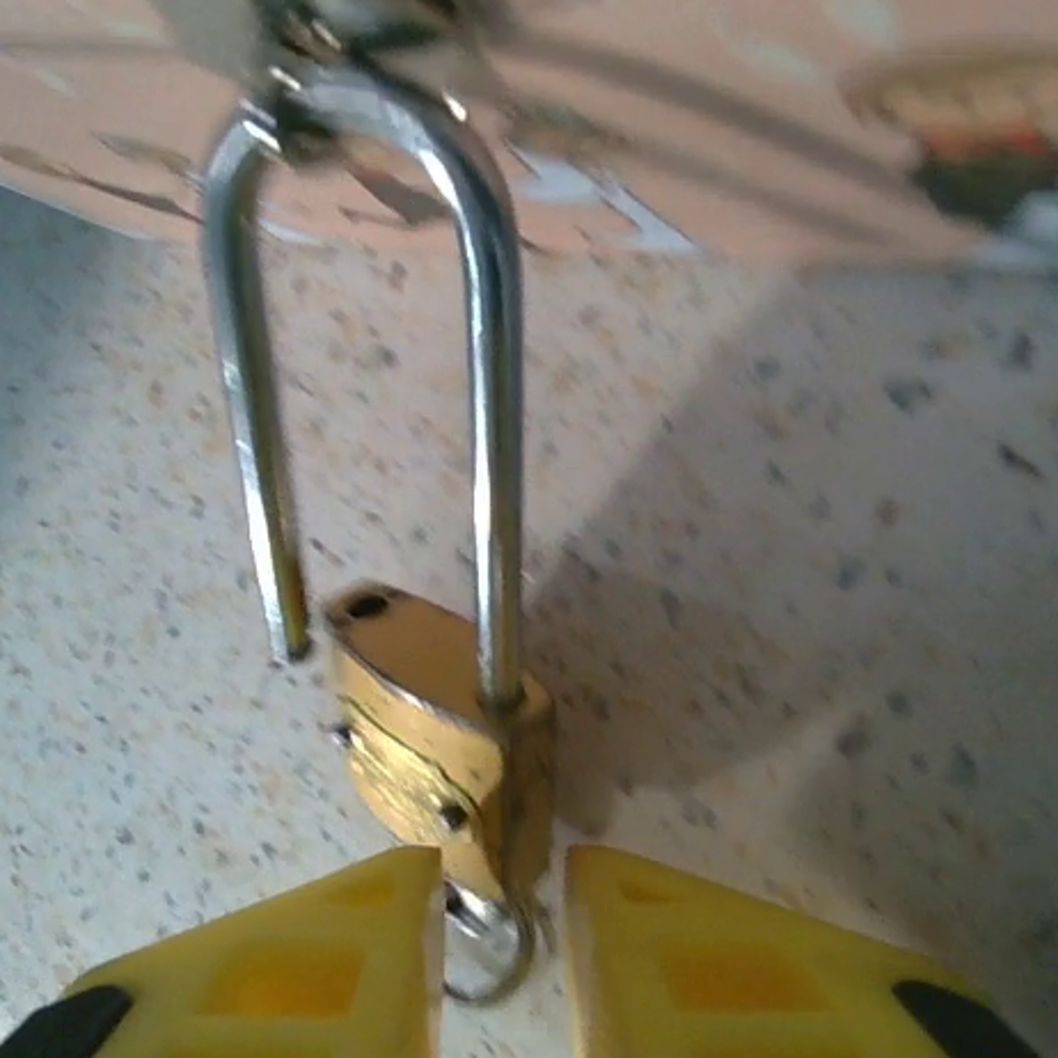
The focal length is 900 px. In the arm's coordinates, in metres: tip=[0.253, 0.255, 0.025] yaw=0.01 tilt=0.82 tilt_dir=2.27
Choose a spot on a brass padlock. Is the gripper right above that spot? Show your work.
Brass padlock: pixel (449, 727)
Where the gripper would land: (513, 888)
Gap right in the image ≈ -0.002 m
Gap up in the image ≈ 0.017 m
Image right, in the arm's axes = (cos(yaw), sin(yaw)) = (cos(0.01), sin(0.01)) = (1.000, 0.010)
Image up, in the arm's axes = (-sin(yaw), cos(yaw)) = (-0.010, 1.000)
Move = gap right × image right + gap up × image up = -0.002 × (1.000, 0.010) + 0.017 × (-0.010, 1.000) = (-0.002, 0.017) m
New position = tip + move = (0.253, 0.255) + (-0.002, 0.017) = (0.251, 0.272) m
Distance to move = √((-0.002)² + 0.017²) = 0.017 m
Lined up (within 0.02 m)? 0.017 < 0.02, so yes
